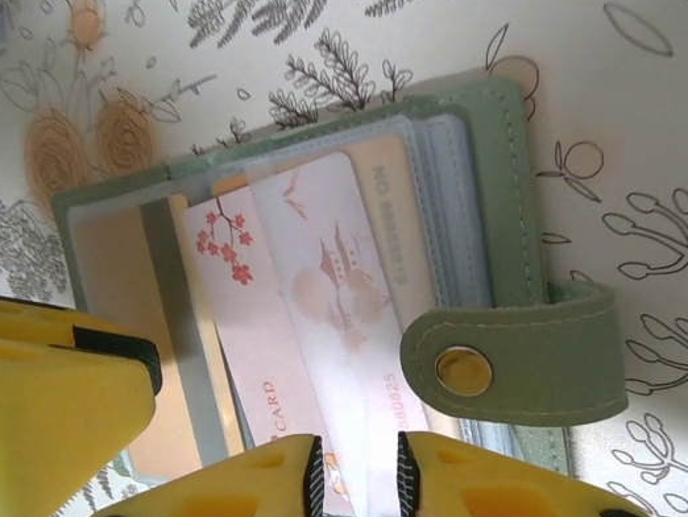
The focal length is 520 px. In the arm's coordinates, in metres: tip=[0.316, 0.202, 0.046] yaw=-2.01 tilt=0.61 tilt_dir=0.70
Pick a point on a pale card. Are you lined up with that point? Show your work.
Pale card: pixel (339, 286)
Going straight down, the gripper lands at: (416, 403)
Offset right in the picture ≈ -0.018 m
Offset up in the picture ≈ 0.025 m
Picture right, in the arm's axes = (cos(yaw), sin(yaw)) = (cos(-2.01), sin(-2.01)) = (-0.425, -0.905)
Picture up, in the arm's axes = (-sin(yaw), cos(yaw)) = (0.905, -0.425)
Move = offset right × picture right + offset up × picture up = -0.018 × (-0.425, -0.905) + 0.025 × (0.905, -0.425) = (0.030, 0.006) m
Goal = tip + move = (0.316, 0.202) + (0.030, 0.006) = (0.346, 0.208) m
Length of the move = √(0.030² + 0.006²) = 0.031 m
Lined up (within 0.02 m)? 0.031 ≥ 0.02, so no
